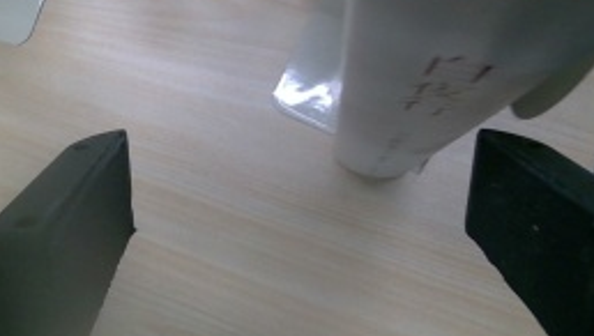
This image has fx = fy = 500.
How much further from the lens than the spot at pixel column 576, row 192 is the spot at pixel column 3, row 169?
=> by 0.187 metres
Distance of the spot at pixel column 120, row 284 from camera < 0.5 metres? Return a boolean.
=> true
Work out how far the spot at pixel column 482, row 279 is from the spot at pixel column 120, row 284.
=> Somewhere around 0.177 metres.
Q: distance between the spot at pixel column 445, row 164 and the spot at pixel column 272, row 300?
=> Somewhere around 0.108 metres.
Could you tell me how far apart the spot at pixel column 3, row 169 and the spot at pixel column 576, row 192 really are?
=> That's roughly 0.277 metres.
